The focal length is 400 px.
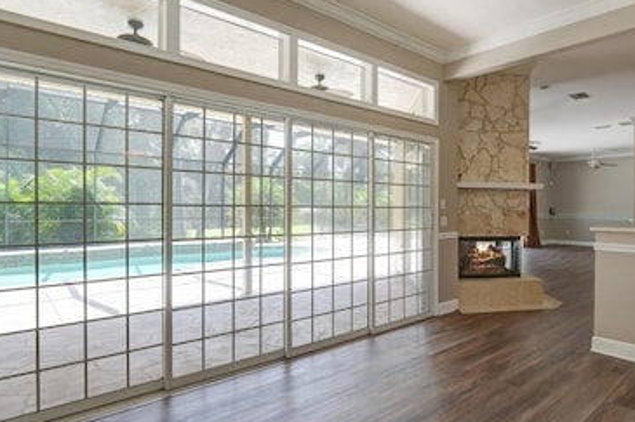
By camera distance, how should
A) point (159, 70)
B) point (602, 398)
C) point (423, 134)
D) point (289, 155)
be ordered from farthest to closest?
point (423, 134)
point (289, 155)
point (159, 70)
point (602, 398)

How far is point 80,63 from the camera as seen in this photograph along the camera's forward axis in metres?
2.89

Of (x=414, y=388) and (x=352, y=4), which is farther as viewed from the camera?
(x=352, y=4)

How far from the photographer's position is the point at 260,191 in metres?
3.63

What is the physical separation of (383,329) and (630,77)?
477 cm

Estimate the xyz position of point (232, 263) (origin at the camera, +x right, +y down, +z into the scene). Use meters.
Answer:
(-0.62, 0.42, 3.52)

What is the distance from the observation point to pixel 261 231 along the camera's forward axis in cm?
365

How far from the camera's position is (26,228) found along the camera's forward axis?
2.86 meters

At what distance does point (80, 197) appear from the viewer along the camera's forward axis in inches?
118

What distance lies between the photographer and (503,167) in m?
5.15

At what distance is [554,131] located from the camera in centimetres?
845

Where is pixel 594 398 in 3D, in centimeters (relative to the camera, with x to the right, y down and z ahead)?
(195, 133, 248)

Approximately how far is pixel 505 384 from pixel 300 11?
3.58m

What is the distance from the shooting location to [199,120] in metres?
3.36

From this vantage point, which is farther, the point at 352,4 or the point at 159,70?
the point at 352,4

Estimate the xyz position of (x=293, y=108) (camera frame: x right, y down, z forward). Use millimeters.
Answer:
(-154, -906, 3701)

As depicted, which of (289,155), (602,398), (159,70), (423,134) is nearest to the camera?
(602,398)

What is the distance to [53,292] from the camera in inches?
115

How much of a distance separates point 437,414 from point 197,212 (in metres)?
2.26

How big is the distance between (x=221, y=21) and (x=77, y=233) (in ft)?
6.12

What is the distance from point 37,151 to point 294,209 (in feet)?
5.73

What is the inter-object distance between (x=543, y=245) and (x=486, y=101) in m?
9.24

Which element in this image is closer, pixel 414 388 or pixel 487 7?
pixel 414 388
